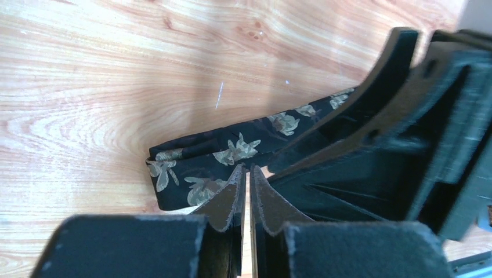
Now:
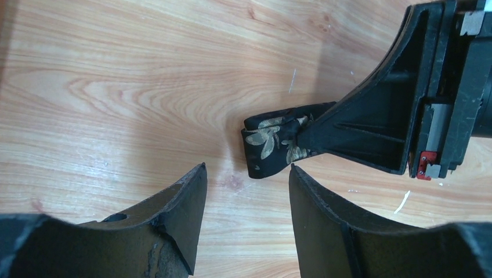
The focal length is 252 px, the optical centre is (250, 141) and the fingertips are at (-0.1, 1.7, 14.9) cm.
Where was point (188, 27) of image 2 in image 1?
[89, 42]
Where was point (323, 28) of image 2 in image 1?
[254, 35]
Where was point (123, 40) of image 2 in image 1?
[2, 61]
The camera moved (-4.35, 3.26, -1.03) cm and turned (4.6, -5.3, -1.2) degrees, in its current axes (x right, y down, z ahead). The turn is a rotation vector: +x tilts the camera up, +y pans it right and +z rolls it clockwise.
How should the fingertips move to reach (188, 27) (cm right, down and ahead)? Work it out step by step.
Match in image 1: (89, 42)
Lens distortion: small
With the camera's turn undone = (89, 42) rotated by (-4.6, 5.3, 1.2) degrees = (126, 66)
Disparity in x = 126 - 188 = -62 px
Pixels from centre = 126 - 250 = -124 px
Depth = (focal length · move right - pixels from centre · move ahead) / disparity = (252 · (-4.35) - (-124) · (-1.03)) / (-62) = (-1096.2 - 127.72) / (-62) = -1223.92 / (-62) = 19.7 cm
Right of the camera = (x - centre x) · depth / focal length = (188 - 250) · 19.7 / 252 = -4.8 cm
Down from the camera = (y - centre y) · depth / focal length = (27 - 141) · 19.7 / 252 = -8.9 cm
Offset = (right, down, depth) - fingertips = (-4.8, -8.9, 19.7) - (-0.1, 1.7, 14.9) = (-4.7, -10.6, 4.8) cm
Between the fingers? no
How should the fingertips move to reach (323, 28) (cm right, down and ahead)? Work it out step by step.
Match in image 1: (254, 35)
Lens distortion: small
With the camera's turn undone = (254, 35) rotated by (-4.6, 5.3, 1.2) degrees = (279, 58)
Disparity in x = 279 - 323 = -44 px
Pixels from centre = 279 - 250 = 29 px
Depth = (focal length · move right - pixels from centre · move ahead) / disparity = (252 · (-4.35) - 29 · (-1.03)) / (-44) = (-1096.2 - (-29.87)) / (-44) = -1066.33 / (-44) = 24.2 cm
Right of the camera = (x - centre x) · depth / focal length = (323 - 250) · 24.2 / 252 = 7.0 cm
Down from the camera = (y - centre y) · depth / focal length = (28 - 141) · 24.2 / 252 = -10.9 cm
Offset = (right, down, depth) - fingertips = (7.0, -10.9, 24.2) - (-0.1, 1.7, 14.9) = (7.1, -12.6, 9.3) cm
Between the fingers? no
